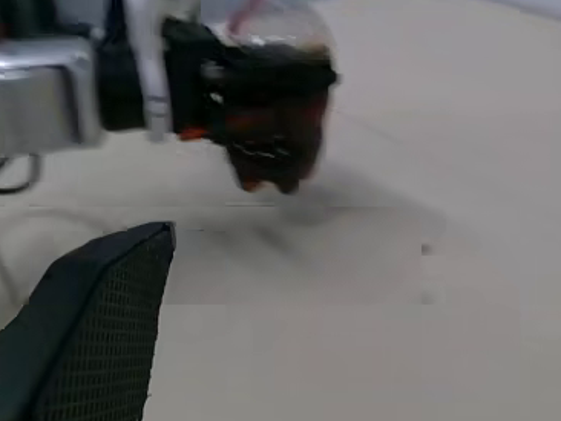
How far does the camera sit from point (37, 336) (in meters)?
0.067

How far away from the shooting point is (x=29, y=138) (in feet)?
1.074

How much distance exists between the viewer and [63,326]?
6.8cm

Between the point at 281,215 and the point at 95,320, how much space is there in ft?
1.161

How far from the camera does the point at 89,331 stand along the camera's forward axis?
0.071 m

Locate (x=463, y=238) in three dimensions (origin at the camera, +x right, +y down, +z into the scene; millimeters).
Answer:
(119, 18, 394)

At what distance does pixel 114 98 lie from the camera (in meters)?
0.339

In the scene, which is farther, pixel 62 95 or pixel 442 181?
pixel 442 181

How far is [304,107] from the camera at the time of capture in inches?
13.90

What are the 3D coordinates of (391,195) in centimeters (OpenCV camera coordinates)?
(8.1, -1.1, 43.9)

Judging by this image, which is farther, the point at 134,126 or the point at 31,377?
the point at 134,126

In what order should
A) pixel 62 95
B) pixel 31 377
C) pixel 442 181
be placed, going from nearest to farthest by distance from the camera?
pixel 31 377
pixel 62 95
pixel 442 181

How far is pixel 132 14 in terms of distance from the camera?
13.13 inches

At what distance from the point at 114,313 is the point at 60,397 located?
0.015m

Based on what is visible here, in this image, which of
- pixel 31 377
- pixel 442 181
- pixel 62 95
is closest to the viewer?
pixel 31 377

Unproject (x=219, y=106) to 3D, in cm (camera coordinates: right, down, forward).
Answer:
(-3.4, -6.0, 34.9)

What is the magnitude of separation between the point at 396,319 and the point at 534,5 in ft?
1.897

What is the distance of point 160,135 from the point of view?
1.155ft

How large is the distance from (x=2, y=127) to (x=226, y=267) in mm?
148

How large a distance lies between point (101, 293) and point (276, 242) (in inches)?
12.90

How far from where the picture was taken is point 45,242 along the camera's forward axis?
41.4cm
